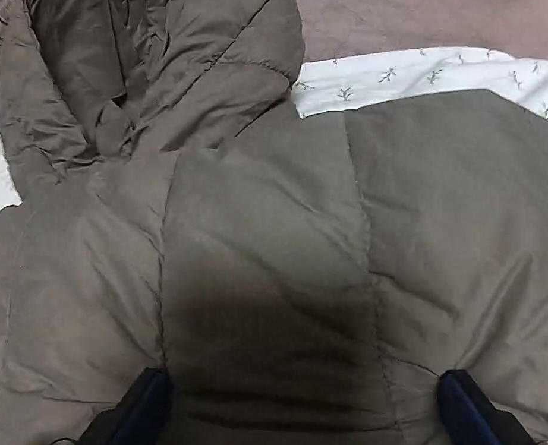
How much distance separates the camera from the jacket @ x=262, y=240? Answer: Approximately 12 centimetres.
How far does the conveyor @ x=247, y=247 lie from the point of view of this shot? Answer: Not visible.
